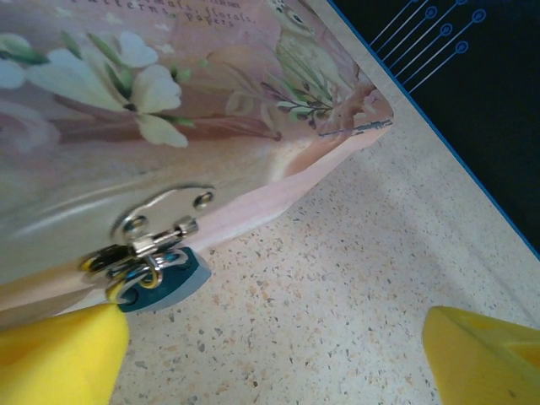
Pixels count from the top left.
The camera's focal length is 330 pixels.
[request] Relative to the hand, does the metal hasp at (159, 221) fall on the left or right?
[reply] Going by the photo, left.
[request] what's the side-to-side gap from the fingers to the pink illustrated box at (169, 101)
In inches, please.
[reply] 0.9 inches to the left, more or less.
